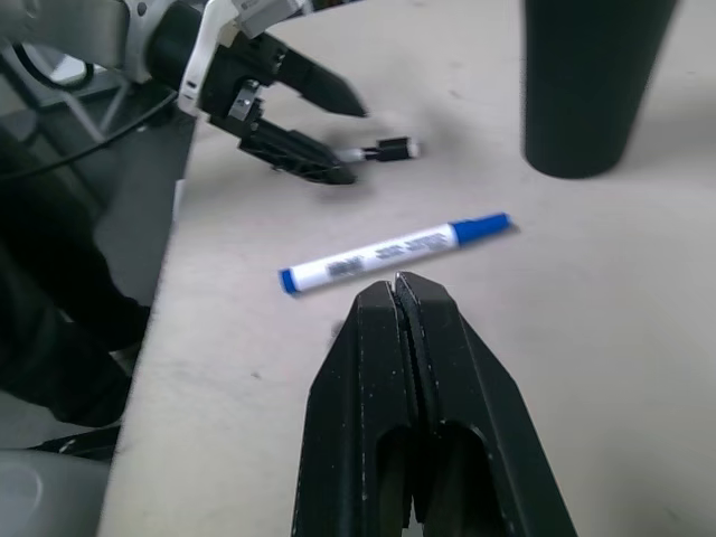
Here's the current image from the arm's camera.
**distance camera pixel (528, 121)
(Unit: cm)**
About 25.3 cm

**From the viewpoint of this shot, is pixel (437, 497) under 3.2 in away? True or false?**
True

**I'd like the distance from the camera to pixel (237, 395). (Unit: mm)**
About 199 mm

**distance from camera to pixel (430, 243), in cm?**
About 23.1 cm

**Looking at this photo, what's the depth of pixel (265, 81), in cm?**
About 26.8 cm

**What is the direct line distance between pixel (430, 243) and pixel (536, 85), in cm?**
About 10.3 cm

